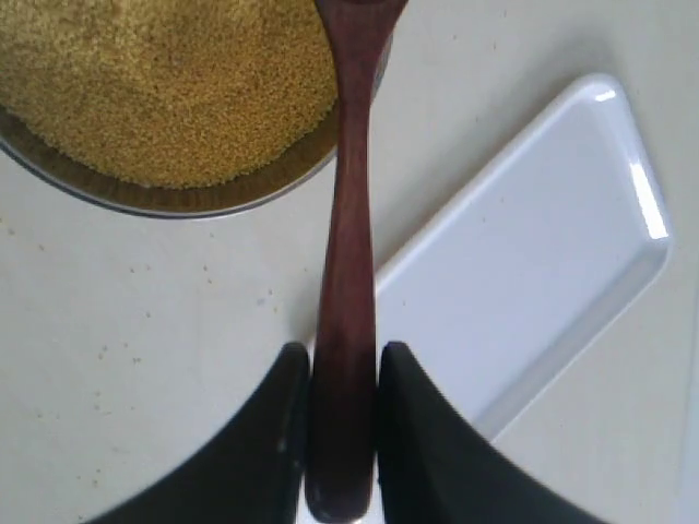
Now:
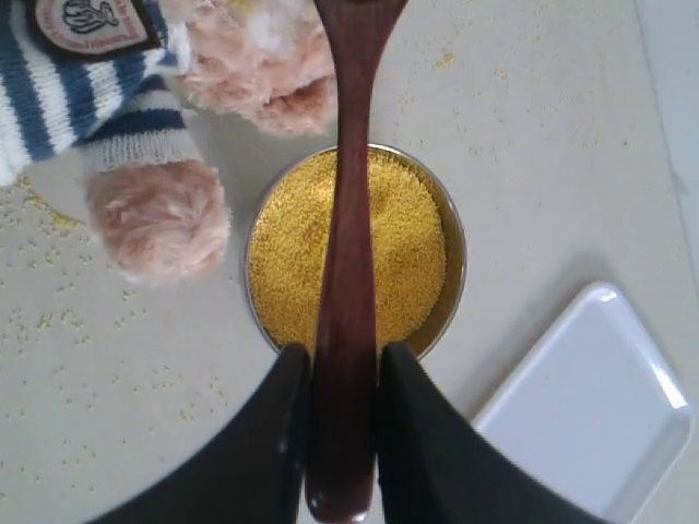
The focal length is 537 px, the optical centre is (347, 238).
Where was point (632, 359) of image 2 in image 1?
[616, 180]
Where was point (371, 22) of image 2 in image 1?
moved
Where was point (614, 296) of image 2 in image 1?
[612, 95]
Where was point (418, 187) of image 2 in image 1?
out of view
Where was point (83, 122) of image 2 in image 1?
out of view
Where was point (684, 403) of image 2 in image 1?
[664, 233]
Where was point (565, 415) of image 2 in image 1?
[518, 247]
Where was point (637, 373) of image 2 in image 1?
[617, 197]
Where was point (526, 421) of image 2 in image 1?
[468, 255]
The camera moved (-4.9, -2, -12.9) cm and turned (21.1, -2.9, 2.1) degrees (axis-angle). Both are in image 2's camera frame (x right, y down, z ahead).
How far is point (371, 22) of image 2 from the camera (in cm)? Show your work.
Match in image 1: it moved, so can't triangulate
Estimated depth ≈ 11.9 cm
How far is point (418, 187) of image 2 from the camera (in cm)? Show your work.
Match in image 1: out of view, so can't triangulate
Estimated depth ≈ 33.9 cm
